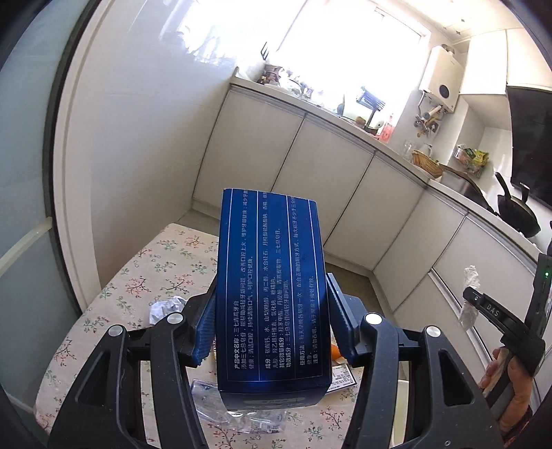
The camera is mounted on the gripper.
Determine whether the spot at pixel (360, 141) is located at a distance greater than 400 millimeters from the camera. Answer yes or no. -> Yes.
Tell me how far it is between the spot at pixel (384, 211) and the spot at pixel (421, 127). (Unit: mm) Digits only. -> 954
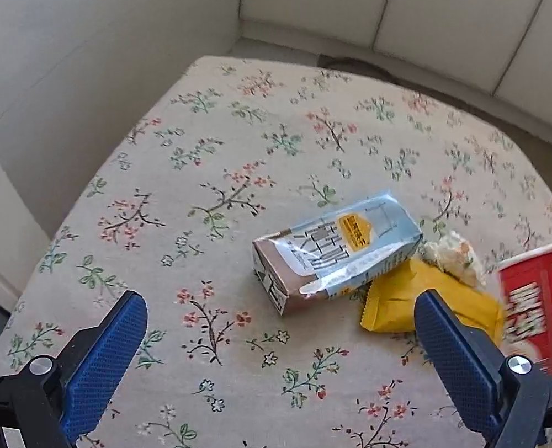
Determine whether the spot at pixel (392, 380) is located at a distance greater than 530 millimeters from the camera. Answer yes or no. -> No.
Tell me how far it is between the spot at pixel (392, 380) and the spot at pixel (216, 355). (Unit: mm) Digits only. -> 124
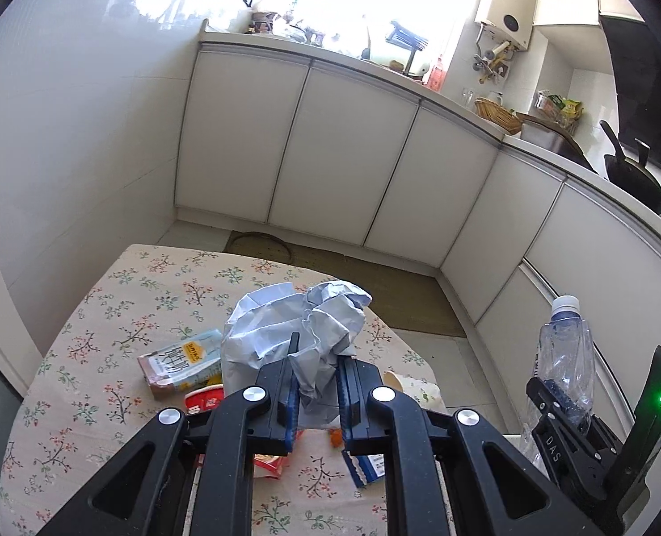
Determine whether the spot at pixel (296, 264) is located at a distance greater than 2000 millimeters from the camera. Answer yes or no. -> No.
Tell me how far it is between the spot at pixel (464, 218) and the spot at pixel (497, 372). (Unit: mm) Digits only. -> 655
